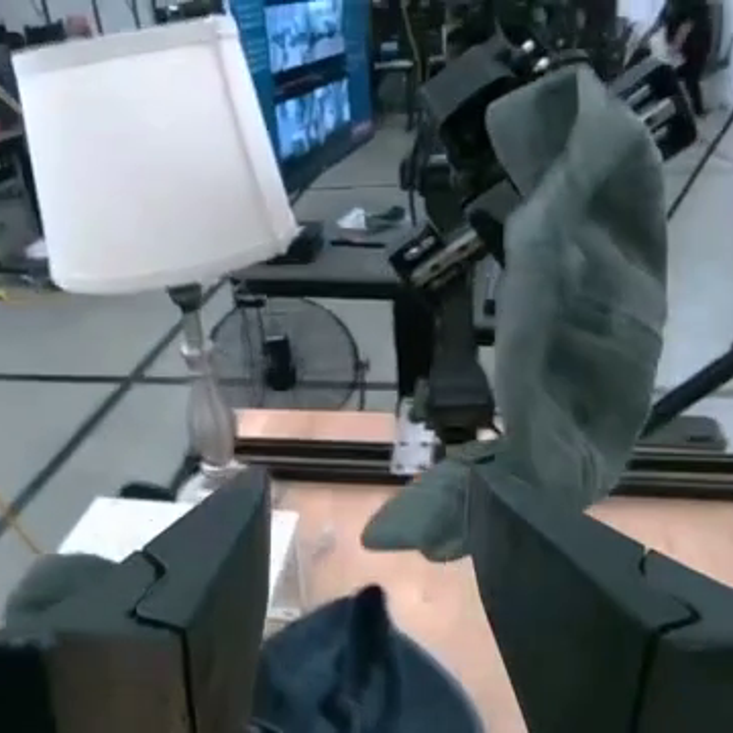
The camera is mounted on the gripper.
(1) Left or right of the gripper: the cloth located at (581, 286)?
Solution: right
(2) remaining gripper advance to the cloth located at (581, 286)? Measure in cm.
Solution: 13.8 cm
